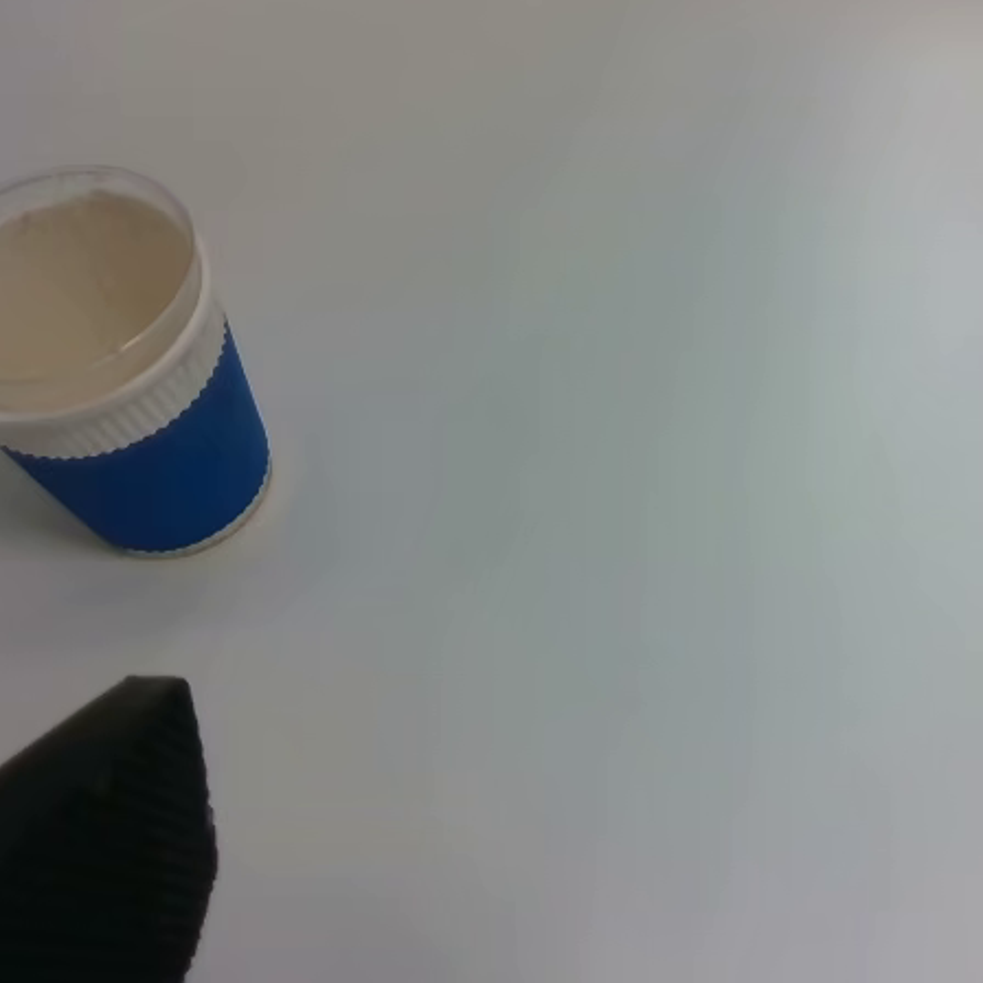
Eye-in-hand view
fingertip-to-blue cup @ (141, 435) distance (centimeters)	27.6
